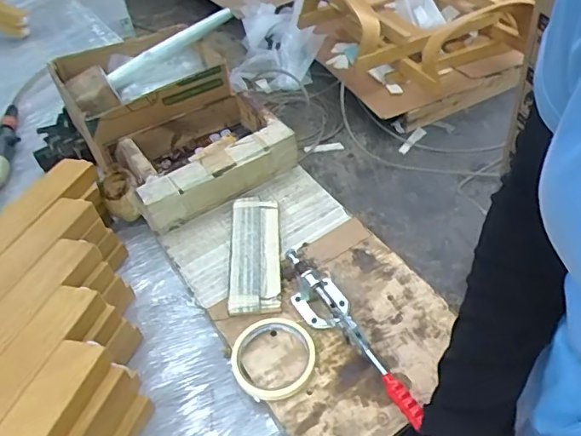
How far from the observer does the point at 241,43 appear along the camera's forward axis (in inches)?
110.31

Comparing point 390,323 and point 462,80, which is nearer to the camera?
point 390,323

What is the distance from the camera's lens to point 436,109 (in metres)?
2.112

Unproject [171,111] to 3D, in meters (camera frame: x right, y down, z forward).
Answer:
(-0.192, -0.173, 0.793)

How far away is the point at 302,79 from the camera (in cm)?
237.9

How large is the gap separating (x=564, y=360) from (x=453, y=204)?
144.6cm

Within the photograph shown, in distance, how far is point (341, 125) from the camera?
214.4 cm

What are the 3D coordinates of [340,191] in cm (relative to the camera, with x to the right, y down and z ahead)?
(19.4, -10.4, 190.5)

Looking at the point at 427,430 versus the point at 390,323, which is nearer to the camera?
the point at 427,430

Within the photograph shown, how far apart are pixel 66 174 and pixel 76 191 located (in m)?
0.033

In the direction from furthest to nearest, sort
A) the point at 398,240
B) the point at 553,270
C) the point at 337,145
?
the point at 337,145
the point at 398,240
the point at 553,270

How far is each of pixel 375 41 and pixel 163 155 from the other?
1448 millimetres

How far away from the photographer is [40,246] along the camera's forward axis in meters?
0.603

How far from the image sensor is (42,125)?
0.971 m

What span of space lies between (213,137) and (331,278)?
0.361 m

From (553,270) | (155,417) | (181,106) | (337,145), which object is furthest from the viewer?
(337,145)

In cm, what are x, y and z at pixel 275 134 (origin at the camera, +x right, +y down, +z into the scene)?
(-2.2, -12.6, 73.5)

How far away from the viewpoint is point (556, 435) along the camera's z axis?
36.5 cm

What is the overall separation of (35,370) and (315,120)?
183.4 centimetres

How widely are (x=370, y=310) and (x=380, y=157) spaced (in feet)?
4.917

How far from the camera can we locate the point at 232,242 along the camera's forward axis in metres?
0.656

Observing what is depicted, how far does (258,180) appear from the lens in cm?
74.1

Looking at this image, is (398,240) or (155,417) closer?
(155,417)
